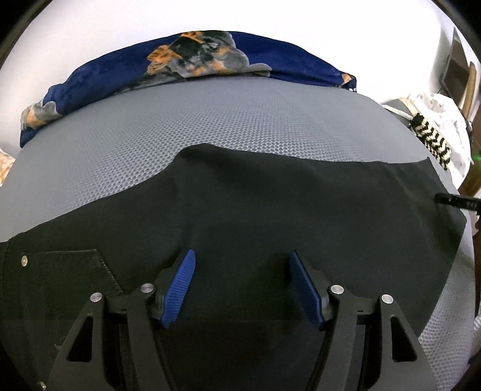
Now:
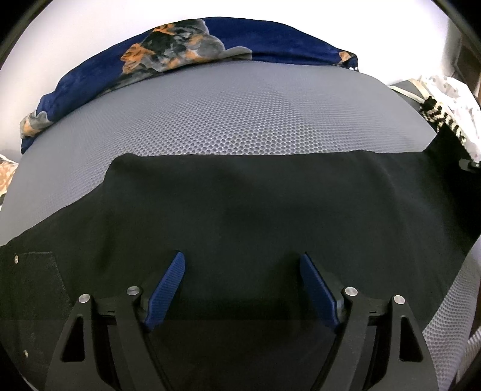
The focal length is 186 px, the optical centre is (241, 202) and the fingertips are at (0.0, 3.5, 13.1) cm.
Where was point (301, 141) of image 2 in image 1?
[318, 152]
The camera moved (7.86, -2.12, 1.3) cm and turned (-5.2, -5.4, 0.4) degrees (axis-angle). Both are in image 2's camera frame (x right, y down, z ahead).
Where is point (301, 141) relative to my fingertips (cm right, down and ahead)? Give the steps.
In image 1: (318, 152)
Lens distortion: too large to triangulate
Depth by eye ≈ 18.5 cm
Right of the camera ≈ 6.4 cm
Down from the camera ≈ -6.6 cm
From the fingertips = (right, down, depth) - fingertips = (6.4, -6.6, 18.5) - (0.0, 3.5, 13.1) = (6.4, -10.1, 5.4) cm
Between the fingers? no
